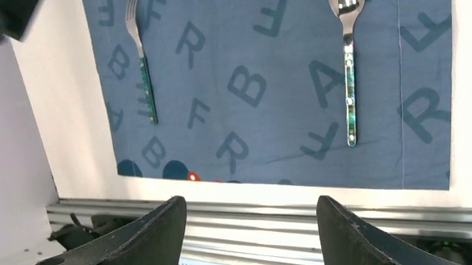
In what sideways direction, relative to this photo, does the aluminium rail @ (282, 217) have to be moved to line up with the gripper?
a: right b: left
b
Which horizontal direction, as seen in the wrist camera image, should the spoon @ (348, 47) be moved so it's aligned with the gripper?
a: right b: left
b
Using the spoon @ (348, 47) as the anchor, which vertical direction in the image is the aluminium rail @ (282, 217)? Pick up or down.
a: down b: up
a
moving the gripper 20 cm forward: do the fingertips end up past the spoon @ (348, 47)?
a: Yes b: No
b
